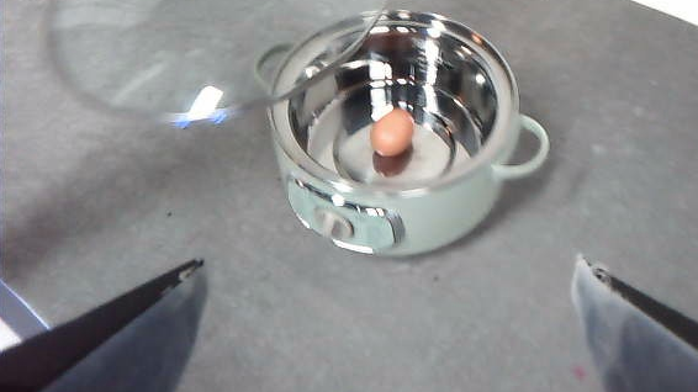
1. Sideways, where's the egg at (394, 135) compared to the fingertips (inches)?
left: 0.3 in
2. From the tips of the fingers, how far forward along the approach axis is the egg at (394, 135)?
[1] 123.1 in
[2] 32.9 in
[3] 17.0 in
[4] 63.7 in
3
